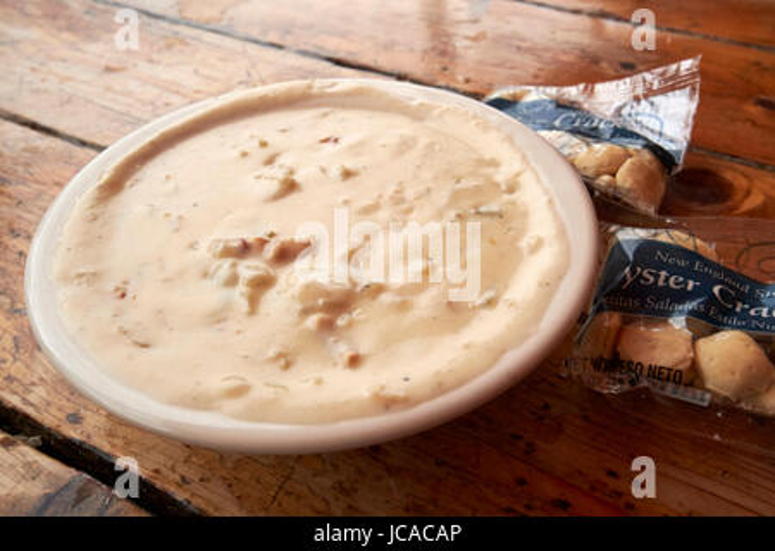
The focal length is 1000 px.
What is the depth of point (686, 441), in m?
0.272
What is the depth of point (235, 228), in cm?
31.5
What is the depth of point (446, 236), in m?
0.303
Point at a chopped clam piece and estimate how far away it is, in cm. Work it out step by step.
Position in the image: (324, 297)
Edge pixels: (297, 295), (353, 297)
Size in pixels = √((353 - 297)² + (297 - 295)²) = 56 px
Actual size ≈ 1.6 cm
Distance = focal length · actual size / size in pixels = 1000 · 1.6 / 56 = 28.6 cm
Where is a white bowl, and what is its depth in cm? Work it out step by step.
Position in the image: (319, 433)
Edge pixels: (45, 350), (593, 272)
Size in pixels = √((593 - 45)² + (350 - 272)²) = 554 px
Actual size ≈ 14.4 cm
Distance = focal length · actual size / size in pixels = 1000 · 14.4 / 554 = 26.0 cm
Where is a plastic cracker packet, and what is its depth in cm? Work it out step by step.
Position in the image: (615, 128)
Edge pixels: (484, 100), (689, 136)
Size in pixels = √((689 - 484)² + (136 - 100)²) = 208 px
Actual size ≈ 7.7 cm
Distance = focal length · actual size / size in pixels = 1000 · 7.7 / 208 = 37.0 cm
